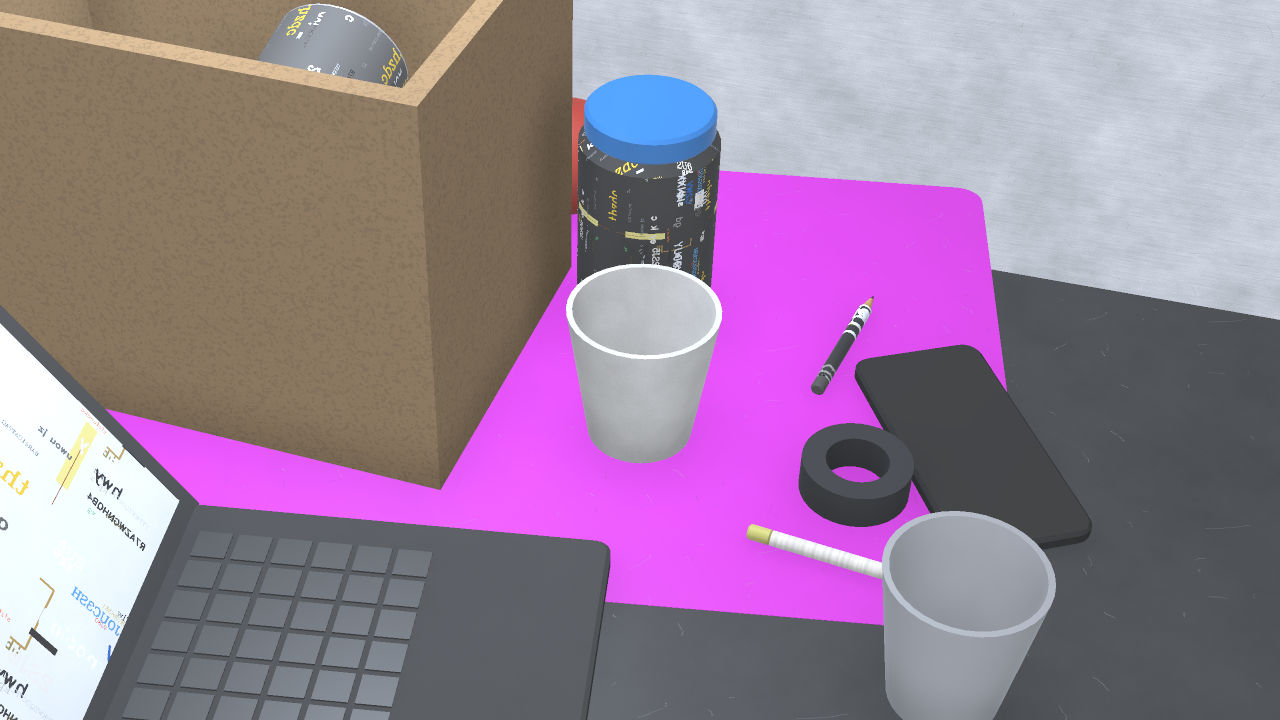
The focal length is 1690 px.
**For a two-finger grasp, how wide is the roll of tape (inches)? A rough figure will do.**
2 inches.

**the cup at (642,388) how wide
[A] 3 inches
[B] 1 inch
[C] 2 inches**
[A] 3 inches

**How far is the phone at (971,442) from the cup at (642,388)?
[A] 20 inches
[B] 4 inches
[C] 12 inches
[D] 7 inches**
[D] 7 inches

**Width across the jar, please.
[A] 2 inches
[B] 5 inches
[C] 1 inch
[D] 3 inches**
[D] 3 inches

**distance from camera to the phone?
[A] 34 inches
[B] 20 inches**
[A] 34 inches

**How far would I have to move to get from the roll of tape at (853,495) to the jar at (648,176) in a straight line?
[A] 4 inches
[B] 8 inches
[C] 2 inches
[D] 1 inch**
[B] 8 inches

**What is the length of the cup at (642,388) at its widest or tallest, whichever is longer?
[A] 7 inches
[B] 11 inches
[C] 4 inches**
[C] 4 inches

